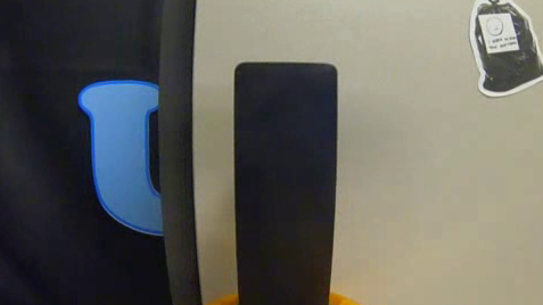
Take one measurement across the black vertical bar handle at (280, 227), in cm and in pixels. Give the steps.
Physical span ≈ 2.8 cm
Edges: (236, 227), (334, 227)
Span in the image = 334 - 236 = 98 px
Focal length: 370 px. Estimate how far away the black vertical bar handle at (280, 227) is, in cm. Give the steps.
Distance = focal length · physical span / span in the image = 370 · 2.8 / 98 = 10.6 cm
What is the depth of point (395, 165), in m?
0.145
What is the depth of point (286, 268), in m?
0.105
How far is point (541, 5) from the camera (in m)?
0.140
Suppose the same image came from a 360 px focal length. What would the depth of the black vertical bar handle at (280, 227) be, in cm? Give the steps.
Distance = focal length · physical span / span in the image = 360 · 2.8 / 98 = 10.3 cm
